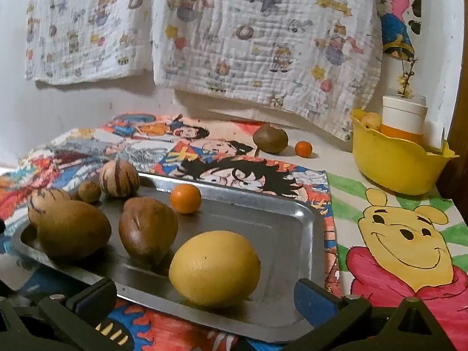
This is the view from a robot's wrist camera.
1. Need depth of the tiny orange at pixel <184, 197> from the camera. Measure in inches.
approx. 11.8 inches
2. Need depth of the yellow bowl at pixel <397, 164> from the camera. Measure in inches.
approx. 13.3 inches
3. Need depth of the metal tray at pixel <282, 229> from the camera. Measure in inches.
approx. 11.5 inches
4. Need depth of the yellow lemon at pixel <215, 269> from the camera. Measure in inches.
approx. 6.8 inches
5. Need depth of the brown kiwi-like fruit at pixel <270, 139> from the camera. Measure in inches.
approx. 18.7 inches
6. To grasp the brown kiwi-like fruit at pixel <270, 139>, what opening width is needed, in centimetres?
approx. 6.6 centimetres
